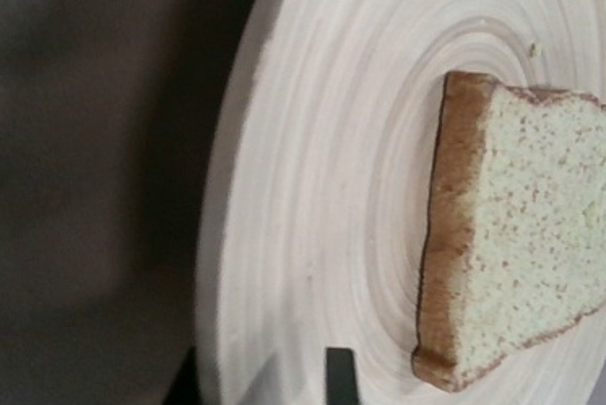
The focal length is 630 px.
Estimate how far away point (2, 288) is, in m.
0.137
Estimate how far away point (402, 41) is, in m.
0.193
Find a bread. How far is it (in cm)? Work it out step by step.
Pixel: (535, 171)
Edge pixels: (515, 351), (544, 89)
Size in pixels = √((544 - 515)² + (351 - 89)²) = 264 px
True size ≈ 10.7 cm
Depth = focal length · true size / size in pixels = 630 · 10.7 / 264 = 25.5 cm
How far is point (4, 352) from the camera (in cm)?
13.9
